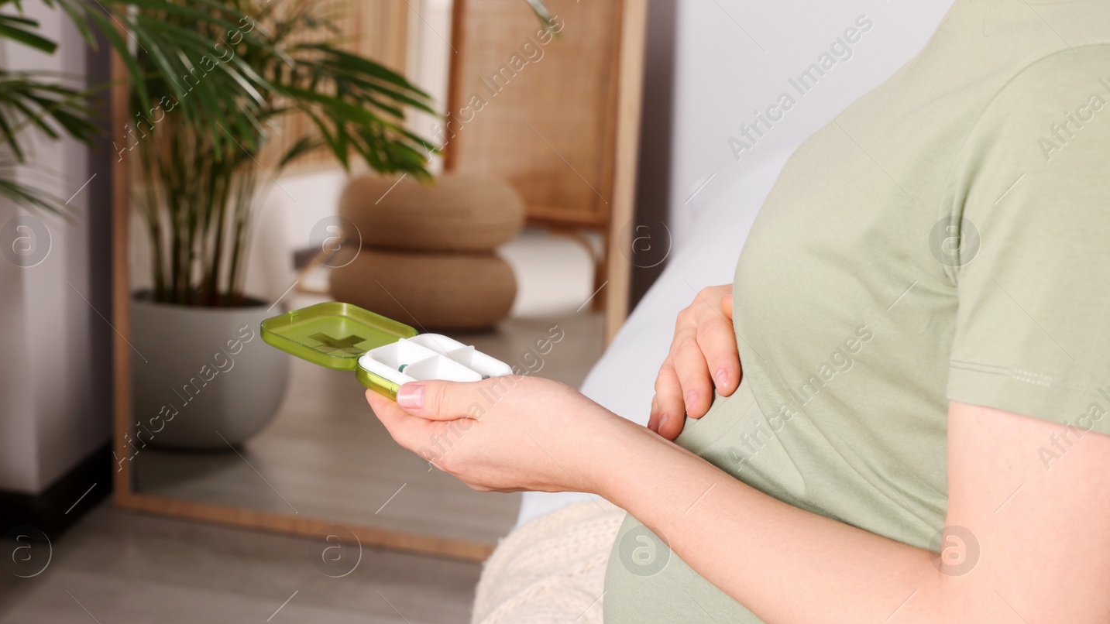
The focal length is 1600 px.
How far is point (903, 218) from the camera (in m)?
0.63
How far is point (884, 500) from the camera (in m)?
0.67
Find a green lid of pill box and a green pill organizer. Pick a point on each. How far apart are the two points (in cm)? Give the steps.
Green lid of pill box: pixel (332, 333), depth: about 83.7 cm
Green pill organizer: pixel (376, 347), depth: about 81.7 cm
Offset in the image plane: about 2.5 cm
Depth offset = 83.7 - 81.7 = 2.0 cm
Straight-line distance = sqrt(offset in the image plane^2 + depth offset^2) = sqrt(2.5^2 + 2.0^2) = 3.2 cm
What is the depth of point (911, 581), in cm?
62.7
